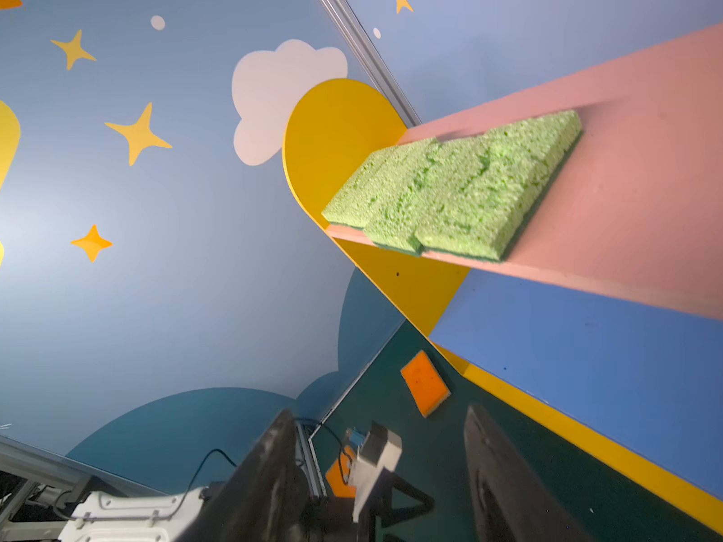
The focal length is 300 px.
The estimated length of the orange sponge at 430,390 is 4.4 inches.
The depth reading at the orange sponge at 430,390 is 24.4 inches.
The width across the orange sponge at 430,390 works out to 2.7 inches.
